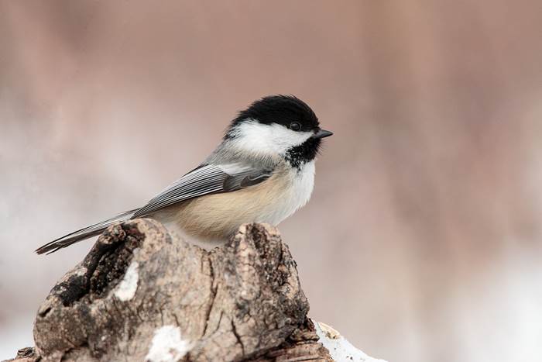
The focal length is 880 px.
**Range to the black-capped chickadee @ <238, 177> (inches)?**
13.6 inches.

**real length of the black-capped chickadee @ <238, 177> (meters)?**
0.122 meters.

